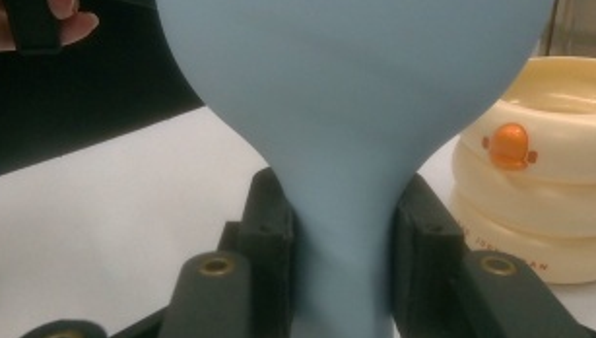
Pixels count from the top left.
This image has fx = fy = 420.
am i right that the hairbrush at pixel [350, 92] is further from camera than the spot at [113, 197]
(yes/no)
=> No.
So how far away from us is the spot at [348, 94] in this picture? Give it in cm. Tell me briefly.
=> The spot at [348, 94] lies at roughly 7.1 cm from the camera.
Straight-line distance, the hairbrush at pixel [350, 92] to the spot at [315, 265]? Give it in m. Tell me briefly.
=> As the crow flies, the hairbrush at pixel [350, 92] to the spot at [315, 265] is 0.035 m.
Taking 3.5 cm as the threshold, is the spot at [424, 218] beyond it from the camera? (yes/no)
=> Yes.
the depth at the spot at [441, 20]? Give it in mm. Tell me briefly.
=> The depth of the spot at [441, 20] is 66 mm.
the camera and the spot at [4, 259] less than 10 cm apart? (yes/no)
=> No.
